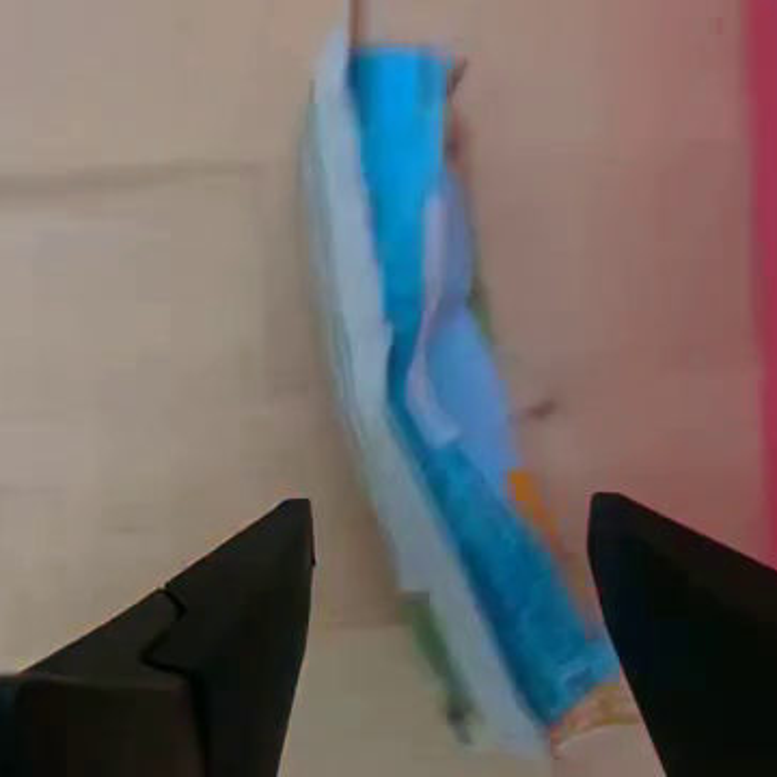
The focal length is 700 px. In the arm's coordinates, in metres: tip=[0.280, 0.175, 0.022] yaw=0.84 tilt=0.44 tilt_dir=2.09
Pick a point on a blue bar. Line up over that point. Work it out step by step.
Blue bar: at (432, 434)
Spot straight below the gripper: (446, 516)
Gap right in the picture ≈ -0.002 m
Gap up in the picture ≈ 0.013 m
Picture right, in the arm's axes = (cos(yaw), sin(yaw)) = (cos(0.84), sin(0.84)) = (0.667, 0.745)
Picture up, in the arm's axes = (-sin(yaw), cos(yaw)) = (-0.745, 0.667)
Move = gap right × picture right + gap up × picture up = -0.002 × (0.667, 0.745) + 0.013 × (-0.745, 0.667) = (-0.011, 0.007) m
Goal = tip + move = (0.280, 0.175) + (-0.011, 0.007) = (0.269, 0.182) m
Distance to move = √((-0.011)² + 0.007²) = 0.013 m
Already lined up (within 0.02 m)? 0.013 < 0.02, so yes
